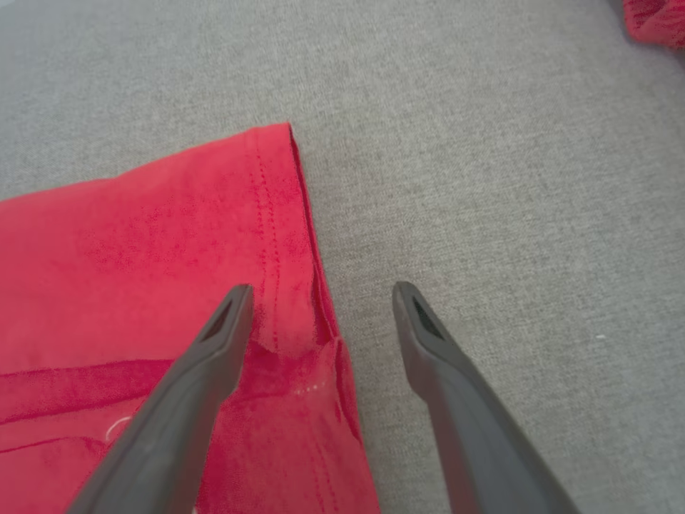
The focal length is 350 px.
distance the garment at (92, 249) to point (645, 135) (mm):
227
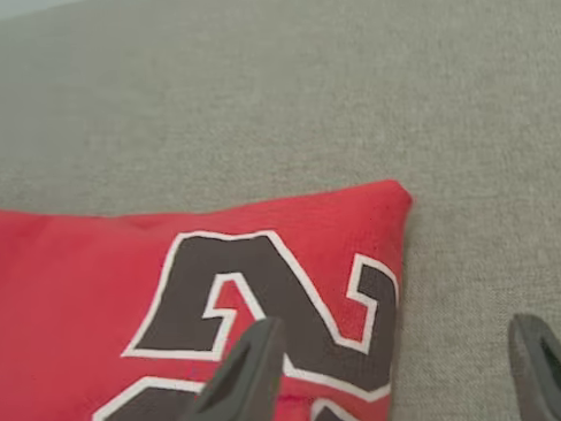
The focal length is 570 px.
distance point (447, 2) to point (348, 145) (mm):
107
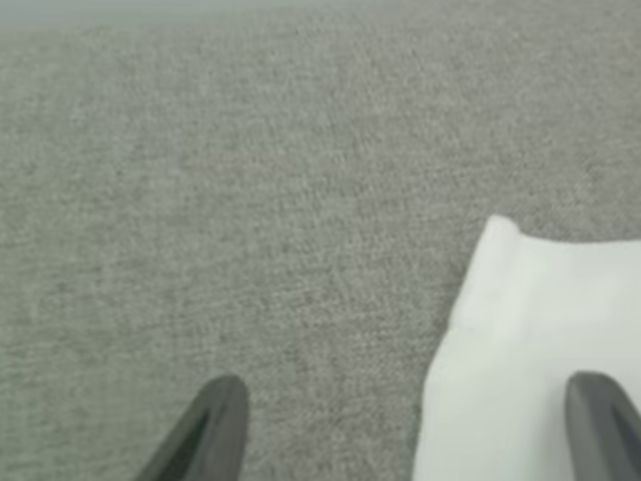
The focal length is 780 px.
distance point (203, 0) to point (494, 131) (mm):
203
